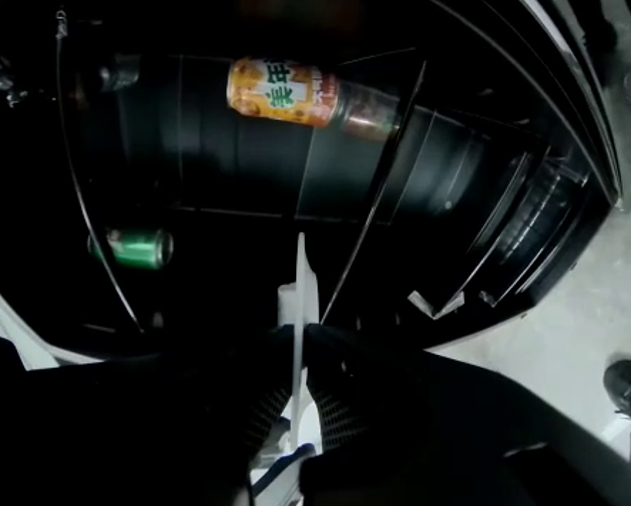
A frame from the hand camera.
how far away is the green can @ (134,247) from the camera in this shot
23.4 centimetres
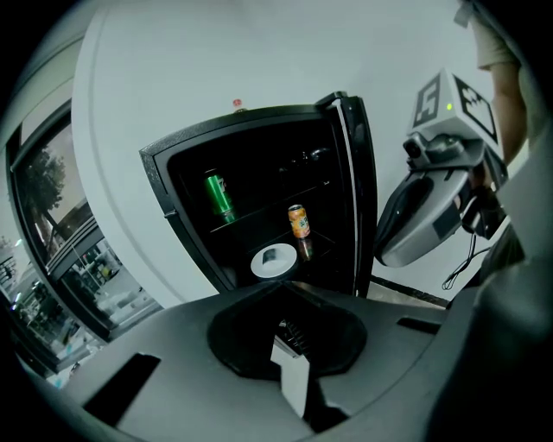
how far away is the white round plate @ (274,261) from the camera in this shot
38.0 centimetres
